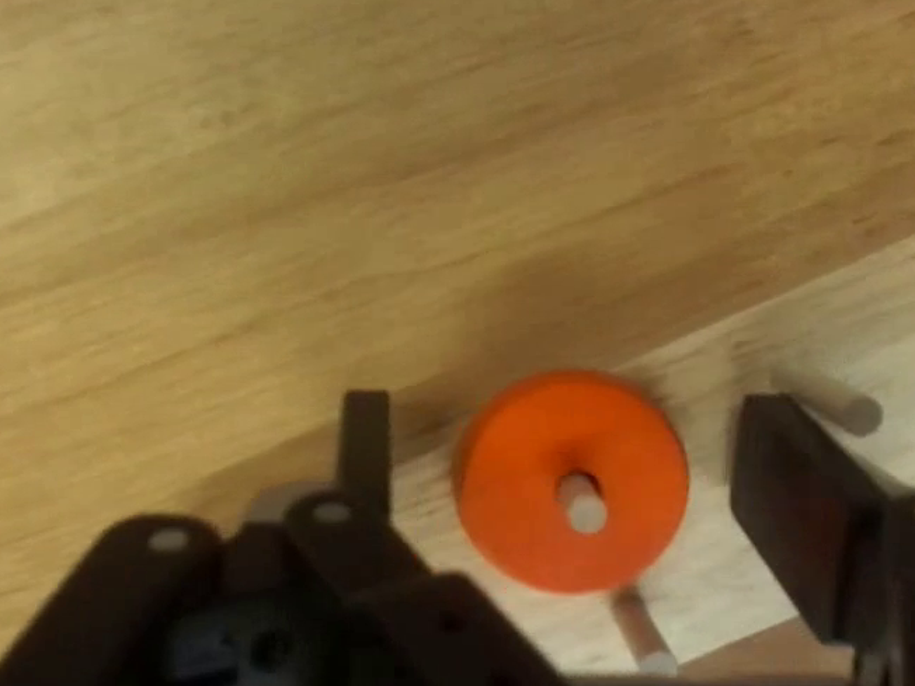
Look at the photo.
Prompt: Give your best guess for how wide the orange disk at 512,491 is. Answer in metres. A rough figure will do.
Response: around 0.04 metres

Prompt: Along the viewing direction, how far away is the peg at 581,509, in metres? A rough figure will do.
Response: around 0.15 metres

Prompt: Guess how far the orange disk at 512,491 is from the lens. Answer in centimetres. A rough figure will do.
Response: around 16 centimetres

